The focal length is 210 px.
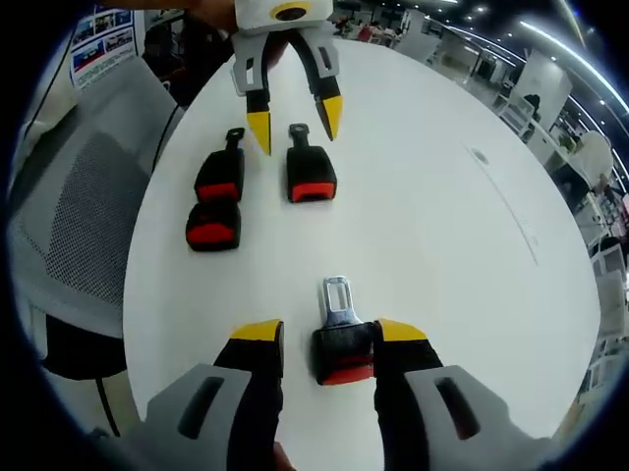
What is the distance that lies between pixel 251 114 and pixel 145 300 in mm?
212

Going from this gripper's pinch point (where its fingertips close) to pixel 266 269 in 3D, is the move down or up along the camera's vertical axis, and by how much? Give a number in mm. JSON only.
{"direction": "up", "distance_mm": 31}

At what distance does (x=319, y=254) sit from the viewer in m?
0.199

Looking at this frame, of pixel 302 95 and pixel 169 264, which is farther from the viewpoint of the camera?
pixel 302 95

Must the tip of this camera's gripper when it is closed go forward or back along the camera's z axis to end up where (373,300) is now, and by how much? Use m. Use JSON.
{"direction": "forward", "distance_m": 0.055}

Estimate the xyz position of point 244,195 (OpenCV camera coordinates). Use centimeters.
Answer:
(-8.6, -4.6, 22.5)

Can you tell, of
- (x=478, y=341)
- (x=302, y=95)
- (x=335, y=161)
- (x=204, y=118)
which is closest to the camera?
(x=478, y=341)

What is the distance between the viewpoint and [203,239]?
0.167 m

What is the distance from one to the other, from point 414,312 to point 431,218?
0.127 metres

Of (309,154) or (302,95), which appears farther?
(302,95)

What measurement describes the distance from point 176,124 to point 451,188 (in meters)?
0.523

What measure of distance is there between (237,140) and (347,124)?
18.1cm

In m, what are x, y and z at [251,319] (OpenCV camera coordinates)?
(-0.058, 0.071, 0.159)

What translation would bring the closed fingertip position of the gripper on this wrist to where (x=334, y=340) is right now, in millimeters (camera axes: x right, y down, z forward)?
(7, 14, 11)

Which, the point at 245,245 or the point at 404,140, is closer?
the point at 245,245

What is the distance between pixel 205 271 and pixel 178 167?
7.09 inches

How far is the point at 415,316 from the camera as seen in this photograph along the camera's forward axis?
175mm

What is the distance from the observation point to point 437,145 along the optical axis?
1.076ft

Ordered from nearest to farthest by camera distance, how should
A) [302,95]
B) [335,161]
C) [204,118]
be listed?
[335,161]
[204,118]
[302,95]

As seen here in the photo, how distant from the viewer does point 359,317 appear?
0.561 feet

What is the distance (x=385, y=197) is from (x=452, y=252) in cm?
10.9

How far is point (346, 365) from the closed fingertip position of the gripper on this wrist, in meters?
0.034

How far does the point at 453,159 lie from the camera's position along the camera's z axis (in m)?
0.318

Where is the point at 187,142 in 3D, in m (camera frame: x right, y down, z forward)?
(-0.222, -0.156, 0.272)

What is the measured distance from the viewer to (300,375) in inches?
5.52

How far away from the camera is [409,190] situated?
0.261 m

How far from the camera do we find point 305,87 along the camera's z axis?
0.384 meters
